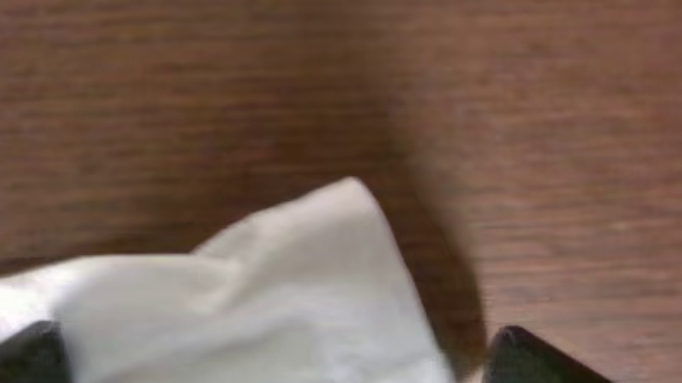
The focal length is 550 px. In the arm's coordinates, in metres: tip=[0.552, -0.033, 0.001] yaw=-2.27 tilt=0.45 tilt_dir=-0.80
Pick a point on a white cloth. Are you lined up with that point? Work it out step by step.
White cloth: pixel (252, 348)
Where the gripper would land: (273, 342)
Error right in the picture ≈ -0.004 m
Error up in the picture ≈ -0.001 m
Picture right, in the arm's axes = (cos(yaw), sin(yaw)) = (cos(-2.27), sin(-2.27)) = (-0.644, -0.765)
Picture up, in the arm's axes = (-sin(yaw), cos(yaw)) = (0.765, -0.644)
Move = error right * picture right + error up * picture up = -0.004 * (-0.644, -0.765) + (-0.001) * (0.765, -0.644) = (0.002, 0.004) m
New position = tip + move = (0.552, -0.033) + (0.002, 0.004) = (0.554, -0.029) m
Length of the move = sqrt(0.002^2 + 0.004^2) = 0.004 m
Lined up (within 0.02 m)? 0.004 < 0.02, so yes
